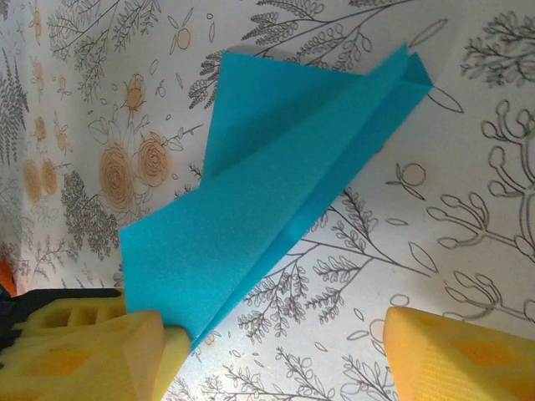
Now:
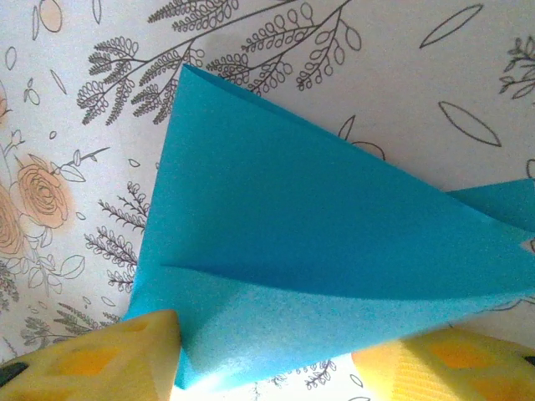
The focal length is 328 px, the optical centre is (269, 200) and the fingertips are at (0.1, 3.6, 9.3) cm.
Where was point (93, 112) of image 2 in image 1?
[197, 100]
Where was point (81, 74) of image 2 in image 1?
[194, 75]
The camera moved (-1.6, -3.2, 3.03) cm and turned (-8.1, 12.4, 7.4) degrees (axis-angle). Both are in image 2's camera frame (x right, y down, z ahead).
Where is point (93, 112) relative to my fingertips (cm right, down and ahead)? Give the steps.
Match in image 1: (197, 100)
Lens distortion: small
Without the rotation = (197, 100) rotated by (8.1, -12.4, -7.4) degrees = (93, 53)
Disparity in y = 53 - 112 = -59 px
Pixels from centre = 53 - 200 = -147 px
Depth = (focal length · move down - pixels from centre · move ahead) / disparity = (328 · (-3.2) - (-147) · 3.03) / (-59) = (-1049.6 - (-445.41)) / (-59) = -604.19 / (-59) = 10.2 cm
Right of the camera = (x - centre x) · depth / focal length = (93 - 269) · 10.2 / 328 = -5.5 cm
Down from the camera = (y - centre y) · depth / focal length = (112 - 200) · 10.2 / 328 = -2.7 cm
Offset = (right, down, depth) - fingertips = (-5.5, -2.7, 10.2) - (0.1, 3.6, 9.3) = (-5.6, -6.3, 0.9) cm
If I closed now, would that point be between the fingertips? no
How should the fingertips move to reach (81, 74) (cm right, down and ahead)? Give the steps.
Match in image 1: (194, 75)
Lens distortion: small
Without the rotation = (194, 75) rotated by (8.1, -12.4, -7.4) degrees = (84, 22)
Disparity in y = 22 - 74 = -52 px
Pixels from centre = 22 - 200 = -178 px
Depth = (focal length · move down - pixels from centre · move ahead) / disparity = (328 · (-3.2) - (-178) · 3.03) / (-52) = (-1049.6 - (-539.34)) / (-52) = -510.26 / (-52) = 9.8 cm
Right of the camera = (x - centre x) · depth / focal length = (81 - 269) · 9.8 / 328 = -5.6 cm
Down from the camera = (y - centre y) · depth / focal length = (74 - 200) · 9.8 / 328 = -3.8 cm
Offset = (right, down, depth) - fingertips = (-5.6, -3.8, 9.8) - (0.1, 3.6, 9.3) = (-5.7, -7.4, 0.5) cm
If I closed now, would that point be between the fingertips? no
